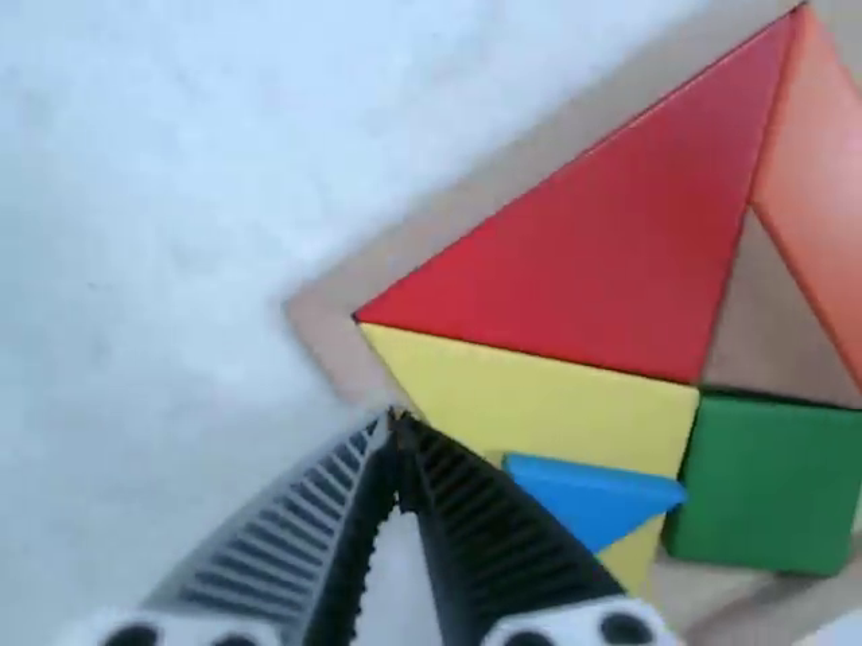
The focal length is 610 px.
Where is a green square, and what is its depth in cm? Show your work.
Pixel: (769, 479)
Edge pixels: (754, 566), (778, 397)
Size in the image = sqrt((778 - 754)^2 + (566 - 397)^2) = 171 px
Real size ≈ 3.4 cm
Distance from the camera = focal length * real size / size in the image = 610 * 3.4 / 171 = 12.1 cm
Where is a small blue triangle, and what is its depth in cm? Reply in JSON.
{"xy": [593, 490], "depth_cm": 11.5}
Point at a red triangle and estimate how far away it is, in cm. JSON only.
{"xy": [593, 256], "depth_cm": 10.9}
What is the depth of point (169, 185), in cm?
11.1
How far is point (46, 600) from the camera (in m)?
0.133
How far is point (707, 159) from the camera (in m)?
0.106
